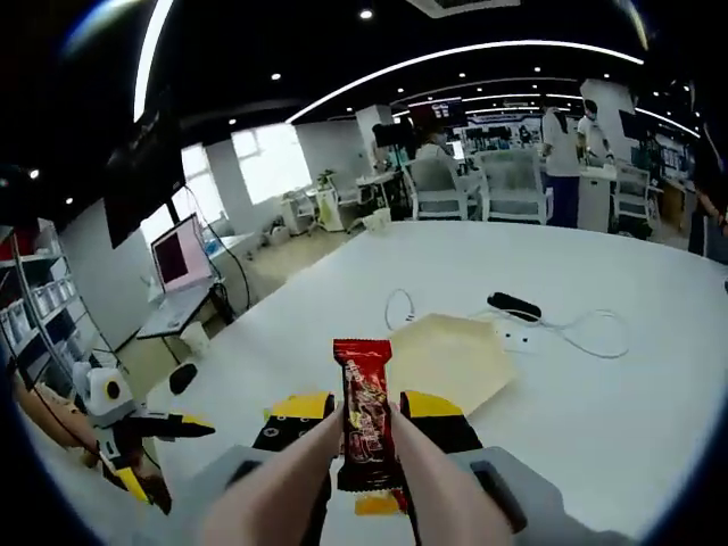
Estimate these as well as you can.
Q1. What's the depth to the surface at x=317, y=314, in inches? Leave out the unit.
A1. 22.9

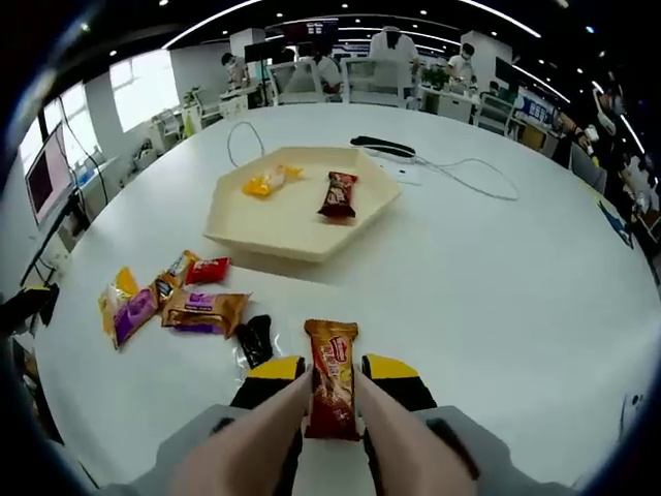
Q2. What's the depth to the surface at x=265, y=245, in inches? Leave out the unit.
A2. 6.3

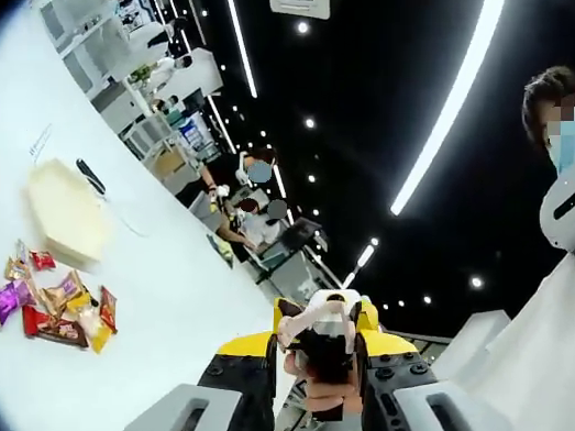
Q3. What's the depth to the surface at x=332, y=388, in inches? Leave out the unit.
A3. 7.4

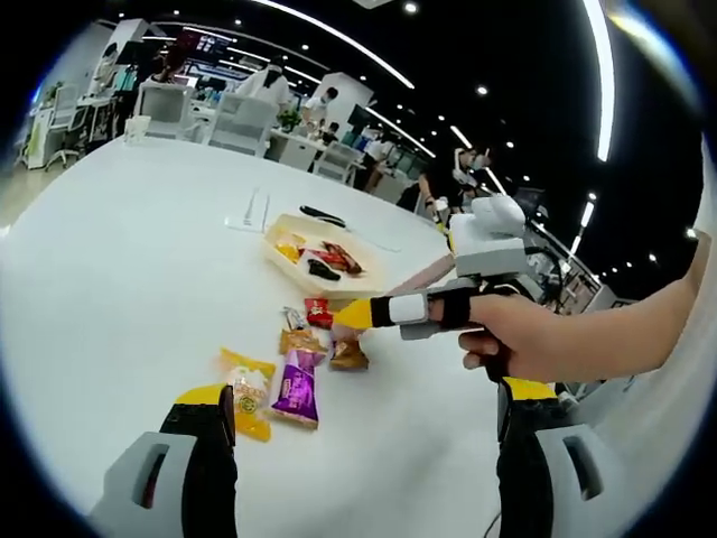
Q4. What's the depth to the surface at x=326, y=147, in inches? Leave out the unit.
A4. 104.2

